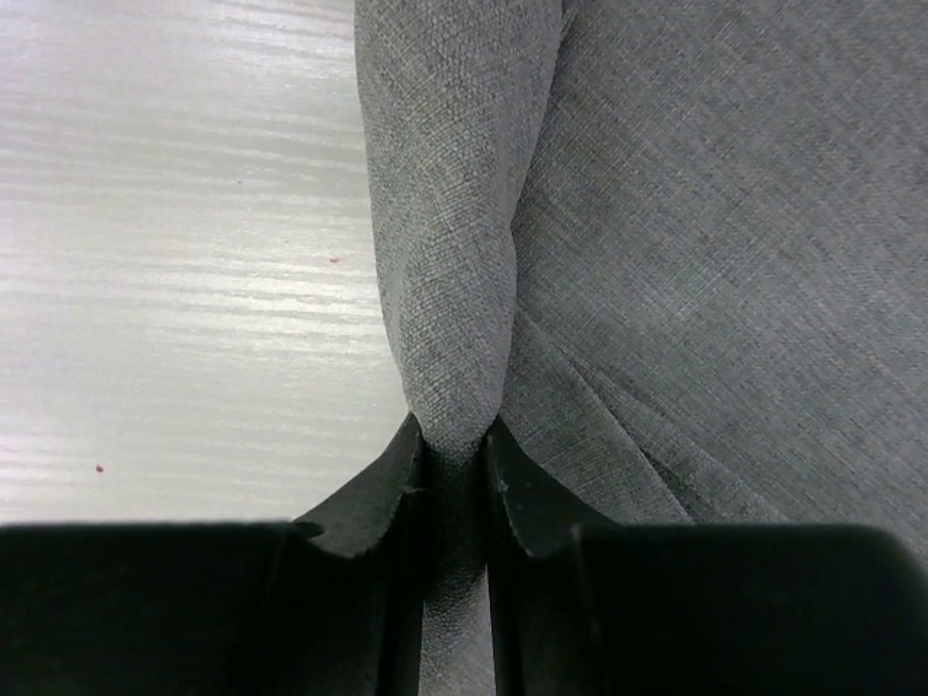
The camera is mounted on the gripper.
the cloth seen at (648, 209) forward separation from the jaw tips along the approach axis:
39 mm
side offset from the jaws to the cloth:
Right by 50 mm
